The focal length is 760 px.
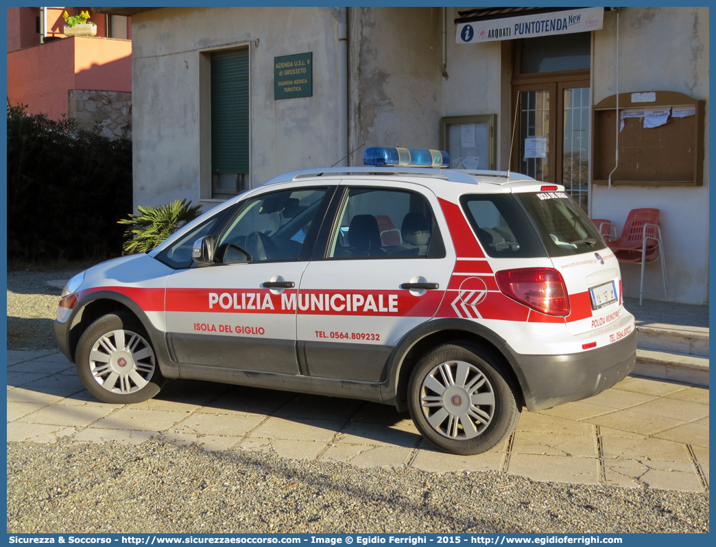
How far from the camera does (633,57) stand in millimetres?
8797

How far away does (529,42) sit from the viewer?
10.1m

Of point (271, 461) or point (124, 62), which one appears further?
point (124, 62)

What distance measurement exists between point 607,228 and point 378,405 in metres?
4.62

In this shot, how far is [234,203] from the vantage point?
217 inches

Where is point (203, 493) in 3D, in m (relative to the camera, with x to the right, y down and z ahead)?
(-0.83, 1.18, 4.08)

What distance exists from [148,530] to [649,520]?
95.6 inches

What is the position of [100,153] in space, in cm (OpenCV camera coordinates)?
(-514, -240, 1523)

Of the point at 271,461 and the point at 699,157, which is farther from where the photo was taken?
the point at 699,157

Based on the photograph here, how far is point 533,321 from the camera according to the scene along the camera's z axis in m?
4.43

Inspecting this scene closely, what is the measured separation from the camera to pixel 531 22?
9391 millimetres

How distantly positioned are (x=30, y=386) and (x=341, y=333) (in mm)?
3045

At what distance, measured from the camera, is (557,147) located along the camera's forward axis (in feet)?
32.3

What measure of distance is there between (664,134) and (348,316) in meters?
5.43

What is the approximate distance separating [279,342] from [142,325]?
1.19 m

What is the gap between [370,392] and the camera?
4.88 metres

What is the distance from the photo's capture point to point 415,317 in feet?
15.3

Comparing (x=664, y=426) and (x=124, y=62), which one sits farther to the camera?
(x=124, y=62)

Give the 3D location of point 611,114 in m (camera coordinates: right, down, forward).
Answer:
(3.00, -1.89, 9.05)

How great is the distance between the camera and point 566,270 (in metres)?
4.50

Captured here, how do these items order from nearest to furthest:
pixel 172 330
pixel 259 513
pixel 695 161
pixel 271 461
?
pixel 259 513, pixel 271 461, pixel 172 330, pixel 695 161

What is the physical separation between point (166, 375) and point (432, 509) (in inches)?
98.5

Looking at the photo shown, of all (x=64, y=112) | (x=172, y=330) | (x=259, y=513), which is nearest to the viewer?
(x=259, y=513)
